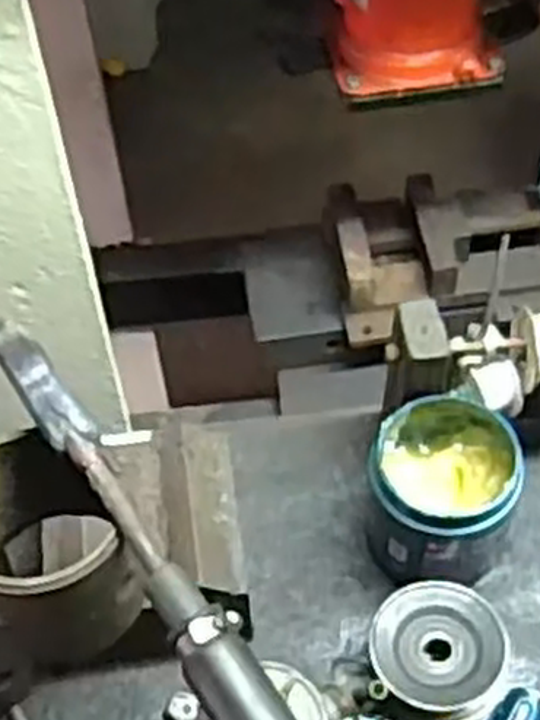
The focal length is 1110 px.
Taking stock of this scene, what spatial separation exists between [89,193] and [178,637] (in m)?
0.76

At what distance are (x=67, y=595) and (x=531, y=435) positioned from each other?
0.40 metres

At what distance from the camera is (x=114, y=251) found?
125.9 centimetres

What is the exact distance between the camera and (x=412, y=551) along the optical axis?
68.7cm

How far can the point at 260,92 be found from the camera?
245.9 cm

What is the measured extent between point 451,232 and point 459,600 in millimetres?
455

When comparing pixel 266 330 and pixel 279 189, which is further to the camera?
pixel 279 189

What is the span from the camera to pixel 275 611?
0.73 metres

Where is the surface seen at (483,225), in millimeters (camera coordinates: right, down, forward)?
(197, -123, 1038)

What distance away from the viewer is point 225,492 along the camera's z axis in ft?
2.26

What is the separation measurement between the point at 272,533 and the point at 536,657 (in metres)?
0.19

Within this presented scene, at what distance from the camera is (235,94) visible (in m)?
2.48

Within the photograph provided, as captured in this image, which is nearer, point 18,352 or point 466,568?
point 18,352

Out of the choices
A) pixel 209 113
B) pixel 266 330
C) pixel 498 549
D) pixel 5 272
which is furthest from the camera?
pixel 209 113

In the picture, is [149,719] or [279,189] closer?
[149,719]

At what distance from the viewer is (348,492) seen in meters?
0.77

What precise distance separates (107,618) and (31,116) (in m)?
0.36

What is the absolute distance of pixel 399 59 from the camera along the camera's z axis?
2.820ft

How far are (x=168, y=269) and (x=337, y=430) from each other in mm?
473

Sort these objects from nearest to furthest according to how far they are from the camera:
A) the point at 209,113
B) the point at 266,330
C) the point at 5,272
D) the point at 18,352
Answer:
the point at 18,352, the point at 5,272, the point at 266,330, the point at 209,113

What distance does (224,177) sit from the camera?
8.359 feet

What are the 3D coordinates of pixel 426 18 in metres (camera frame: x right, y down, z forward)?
(0.115, -0.250, 0.836)

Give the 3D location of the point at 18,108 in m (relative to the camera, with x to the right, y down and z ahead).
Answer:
(-0.164, -0.162, 0.734)
